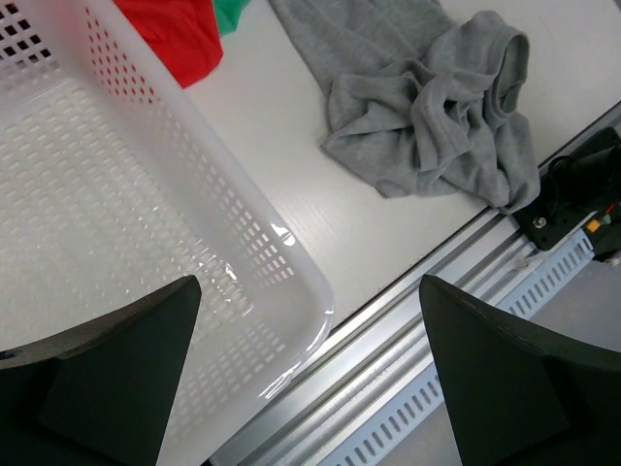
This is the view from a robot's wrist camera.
Out of the metal rail at 417,388 and point 107,198, the one further from the camera is the metal rail at 417,388.
The estimated depth of the basket at 126,194 from the camera is 13.5 inches.
Out of point 600,81 and point 312,250, the one further from the camera is point 600,81.
